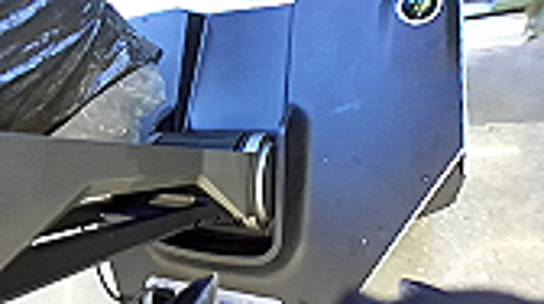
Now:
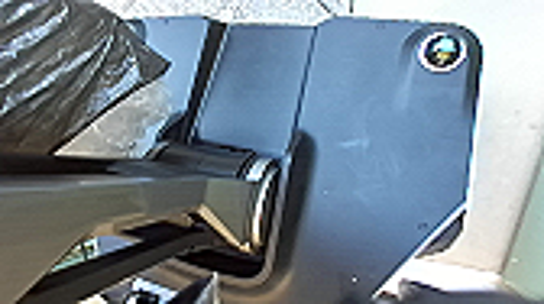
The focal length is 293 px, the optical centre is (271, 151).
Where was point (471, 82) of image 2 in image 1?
[451, 30]
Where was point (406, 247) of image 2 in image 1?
[411, 201]
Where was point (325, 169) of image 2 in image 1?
[320, 138]
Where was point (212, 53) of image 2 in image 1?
[194, 45]
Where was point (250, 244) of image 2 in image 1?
[257, 218]
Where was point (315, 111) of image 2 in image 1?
[303, 83]
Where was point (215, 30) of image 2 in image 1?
[195, 22]
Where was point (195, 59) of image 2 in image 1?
[179, 52]
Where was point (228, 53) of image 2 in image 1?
[210, 42]
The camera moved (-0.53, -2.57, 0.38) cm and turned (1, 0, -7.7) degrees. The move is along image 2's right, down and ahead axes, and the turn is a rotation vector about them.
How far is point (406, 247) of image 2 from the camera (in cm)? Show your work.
Same point in image 1: (411, 201)
Lens distortion: small
With the camera's turn undone = (411, 201) rotated by (-1, 0, 7.7) degrees = (403, 225)
Parallax in y = 225 - 247 = -22 px
Pixels from centre = 225 - 151 = 74 px
Depth = (focal length × move down - pixels from centre × move ahead) / parallax = (293 × (-2.57) - 74 × 0.38) / (-22) = (-753.01 - 28.12) / (-22) = -781.13 / (-22) = 35.5 cm
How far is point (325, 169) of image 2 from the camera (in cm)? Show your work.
Same point in image 1: (320, 138)
Lens distortion: small
With the camera's turn undone = (320, 138) rotated by (-1, 0, 7.7) degrees = (321, 150)
Parallax in y = 150 - 169 = -19 px
Pixels from centre = 150 - 151 = -1 px
Depth = (focal length × move down - pixels from centre × move ahead) / parallax = (293 × (-2.57) - (-1) × 0.38) / (-19) = (-753.01 - (-0.38)) / (-19) = -752.63 / (-19) = 39.6 cm
